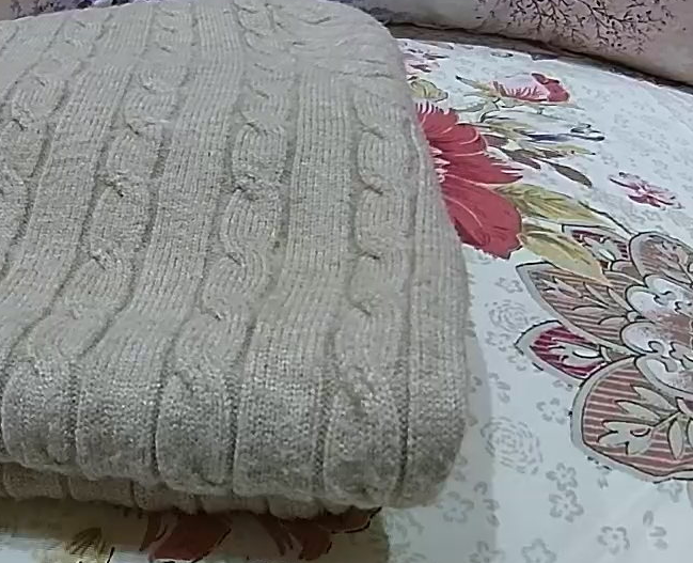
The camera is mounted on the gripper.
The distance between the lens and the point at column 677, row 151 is 28.3 cm.
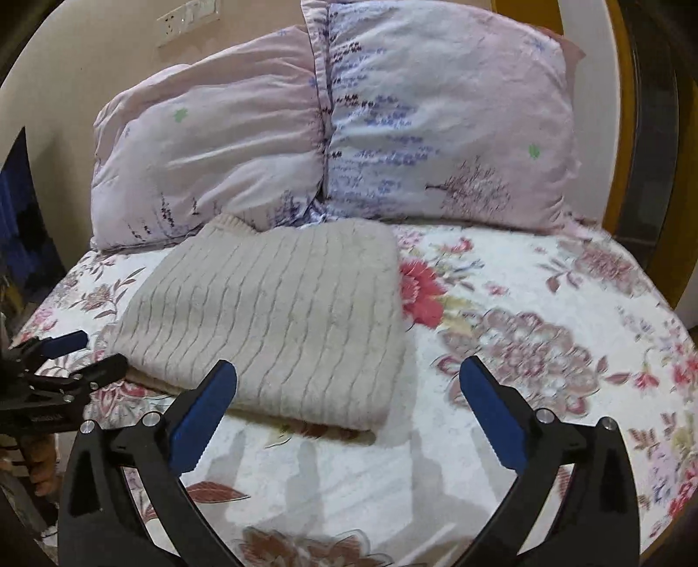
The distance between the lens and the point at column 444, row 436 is 13.7 cm.
